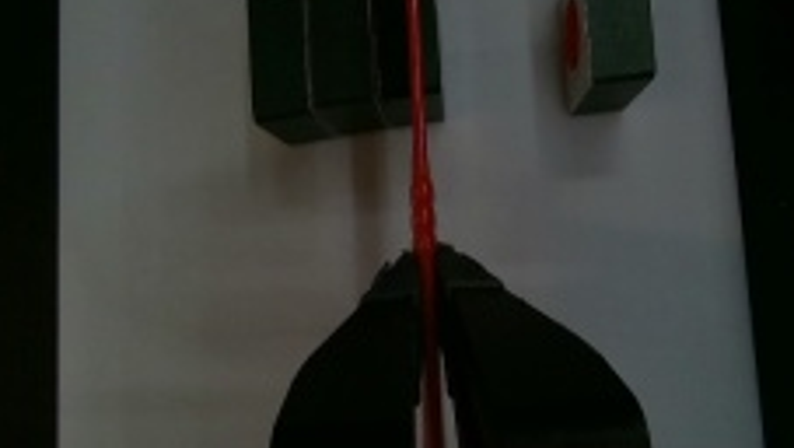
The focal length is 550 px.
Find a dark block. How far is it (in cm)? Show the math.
Pixel: (281, 106)
Endpoints: (253, 68), (305, 60)
Span in the image = sqrt((305 - 253)^2 + (68 - 60)^2) = 53 px
True span: about 1.7 cm
Distance = focal length * true span / span in the image = 550 * 1.7 / 53 = 17.6 cm
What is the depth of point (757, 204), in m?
0.183
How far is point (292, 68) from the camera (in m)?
0.173
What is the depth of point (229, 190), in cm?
20.4
